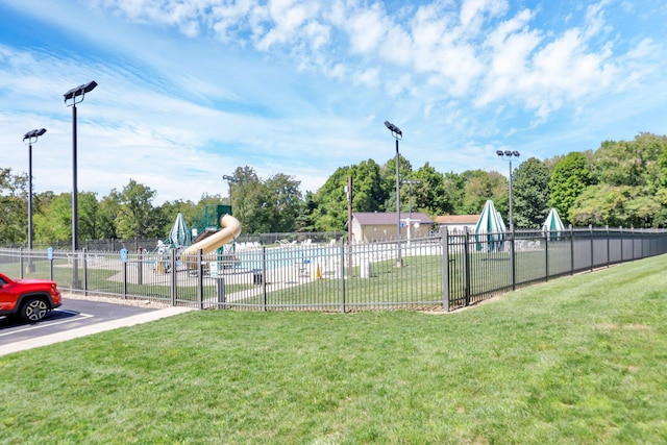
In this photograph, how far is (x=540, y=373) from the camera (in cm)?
469

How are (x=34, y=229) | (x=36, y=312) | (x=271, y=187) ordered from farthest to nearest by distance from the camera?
(x=271, y=187), (x=34, y=229), (x=36, y=312)

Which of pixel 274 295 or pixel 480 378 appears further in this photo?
pixel 274 295

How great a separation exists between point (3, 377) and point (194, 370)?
2.85m

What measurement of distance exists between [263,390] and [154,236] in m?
55.1

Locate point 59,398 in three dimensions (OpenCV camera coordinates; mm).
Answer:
(-3361, 2164, 4992)

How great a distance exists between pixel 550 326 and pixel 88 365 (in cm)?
730

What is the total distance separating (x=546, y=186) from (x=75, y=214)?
62732 millimetres

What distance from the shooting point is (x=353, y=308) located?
9969mm

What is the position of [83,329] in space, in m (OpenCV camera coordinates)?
(-5.63, 2.42, 9.16)

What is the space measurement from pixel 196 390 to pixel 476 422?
10.7ft

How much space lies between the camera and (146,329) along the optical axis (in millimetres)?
8609

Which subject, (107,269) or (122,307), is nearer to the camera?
(122,307)

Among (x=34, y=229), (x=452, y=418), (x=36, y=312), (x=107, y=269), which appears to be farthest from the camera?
(x=34, y=229)

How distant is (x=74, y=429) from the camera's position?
13.7 feet

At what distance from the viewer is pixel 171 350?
6.77 m

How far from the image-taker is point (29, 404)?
15.9ft

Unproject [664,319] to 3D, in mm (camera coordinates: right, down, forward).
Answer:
(5013, 1468, 6156)

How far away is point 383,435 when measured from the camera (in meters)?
3.69

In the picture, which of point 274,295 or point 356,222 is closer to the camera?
point 274,295

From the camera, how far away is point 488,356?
214 inches

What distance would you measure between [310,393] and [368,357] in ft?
4.53

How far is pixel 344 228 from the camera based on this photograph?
242 ft
